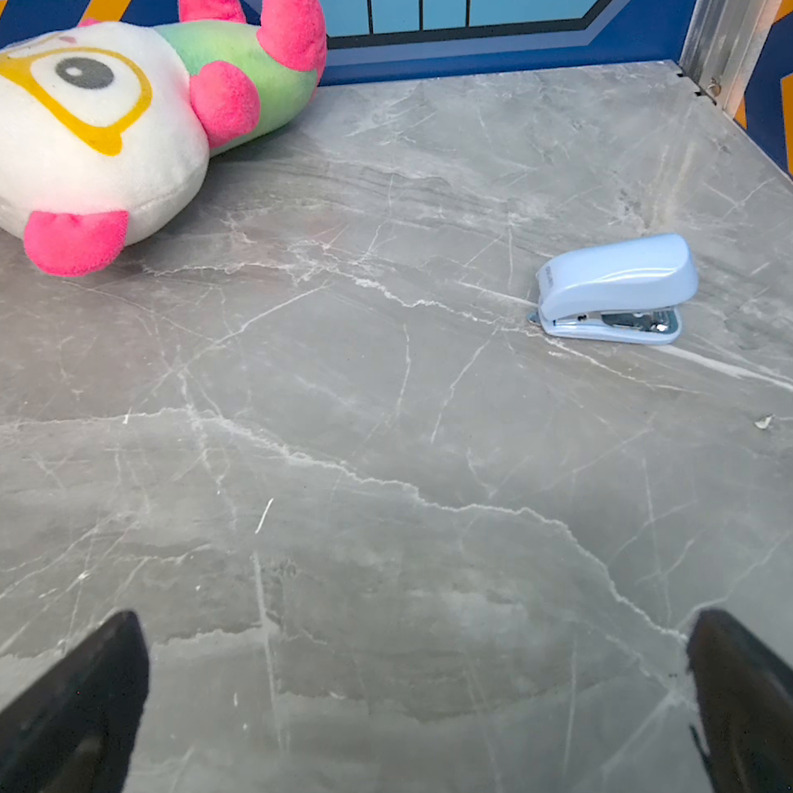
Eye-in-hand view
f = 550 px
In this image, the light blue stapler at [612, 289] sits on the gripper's right.
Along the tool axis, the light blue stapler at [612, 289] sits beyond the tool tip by 0.134 m.
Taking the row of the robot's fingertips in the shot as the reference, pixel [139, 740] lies below it.
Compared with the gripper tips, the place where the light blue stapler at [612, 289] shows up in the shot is higher.
